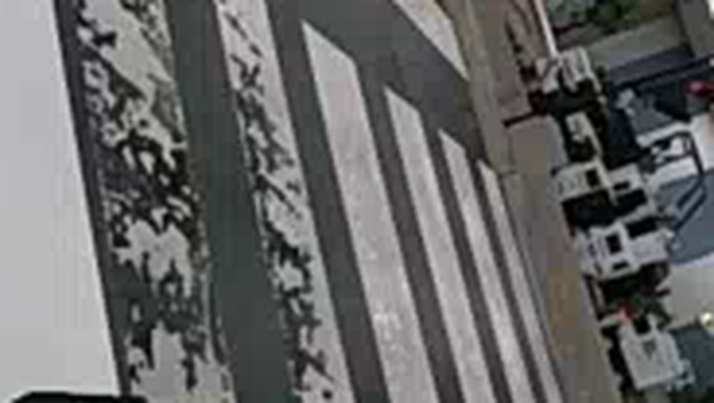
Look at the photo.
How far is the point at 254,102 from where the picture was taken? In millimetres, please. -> It's about 2919 millimetres away.
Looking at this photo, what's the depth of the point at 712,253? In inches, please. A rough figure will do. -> The point at 712,253 sits about 545 inches away.
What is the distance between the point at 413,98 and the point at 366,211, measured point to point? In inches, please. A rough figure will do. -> Best guess: 61 inches.
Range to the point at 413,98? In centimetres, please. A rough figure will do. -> About 497 centimetres from the camera.
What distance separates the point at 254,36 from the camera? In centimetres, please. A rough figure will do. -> Maybe 310 centimetres.
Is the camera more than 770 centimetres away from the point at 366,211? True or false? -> false
